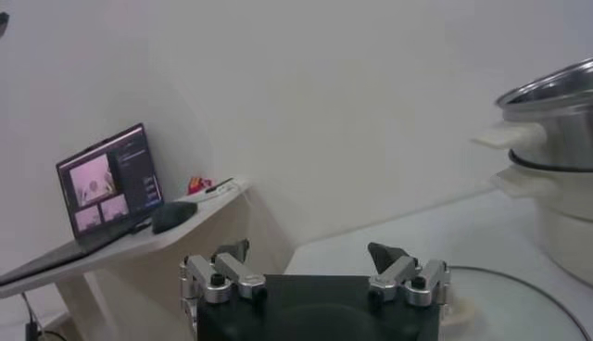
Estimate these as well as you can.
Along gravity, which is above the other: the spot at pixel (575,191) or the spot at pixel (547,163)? the spot at pixel (547,163)
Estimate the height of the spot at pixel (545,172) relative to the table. 14.4 centimetres
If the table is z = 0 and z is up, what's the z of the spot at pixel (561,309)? 0.0 centimetres
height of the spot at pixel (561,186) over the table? 12.8 centimetres
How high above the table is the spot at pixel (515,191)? 12.6 centimetres
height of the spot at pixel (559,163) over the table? 15.4 centimetres
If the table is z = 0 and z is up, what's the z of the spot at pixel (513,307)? 0.0 centimetres
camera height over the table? 29.9 centimetres
